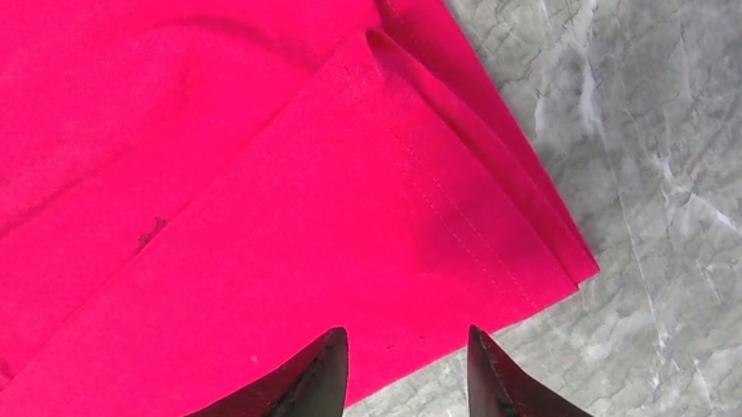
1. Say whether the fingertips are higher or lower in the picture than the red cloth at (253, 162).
lower
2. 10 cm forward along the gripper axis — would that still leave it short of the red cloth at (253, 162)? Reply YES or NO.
NO
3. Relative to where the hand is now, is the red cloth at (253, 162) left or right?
left
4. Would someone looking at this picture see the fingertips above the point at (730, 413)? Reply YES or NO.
YES
